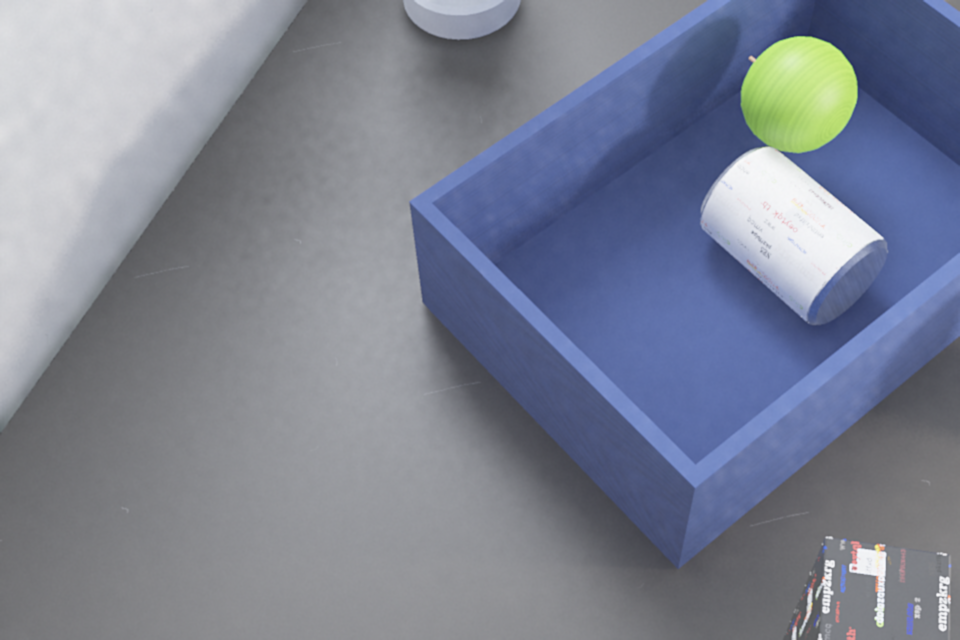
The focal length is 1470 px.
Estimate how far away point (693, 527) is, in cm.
87.6
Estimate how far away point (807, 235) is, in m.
0.96
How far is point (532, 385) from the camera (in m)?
0.94
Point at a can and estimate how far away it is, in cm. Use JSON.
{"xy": [792, 235], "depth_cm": 96.4}
